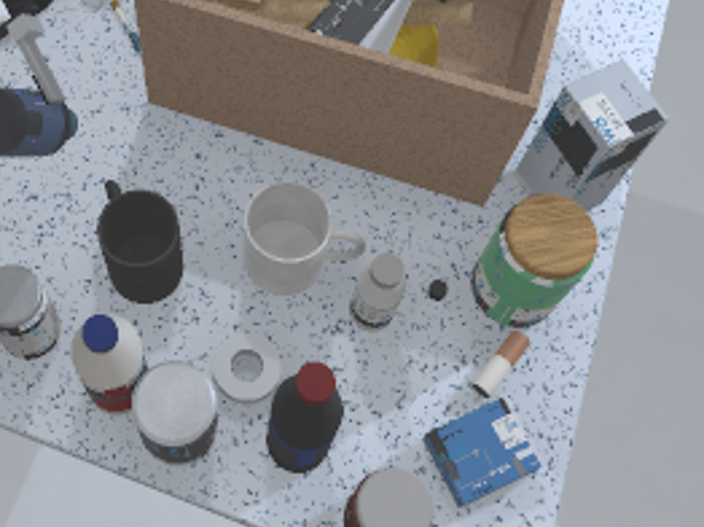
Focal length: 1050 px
- Calculate the distance from the mug near (141, 240) to the box near (592, 135). Report lengths in centimetres. No need to be exact.
- About 46 centimetres.
- Calculate the distance from the bottle near (108, 361) to the surface at (342, 192). Report lengths in centimetres. No need to be exact.
- About 35 centimetres.
- Calculate the distance from the jar near (388, 514) to the surface at (361, 356). Report lengths in centimetres. No need to be exact.
- About 19 centimetres.
- Calculate the distance from the surface at (576, 114) to the surface at (506, 420). Report lengths in centimetres. No need to be exact.
- About 29 centimetres.
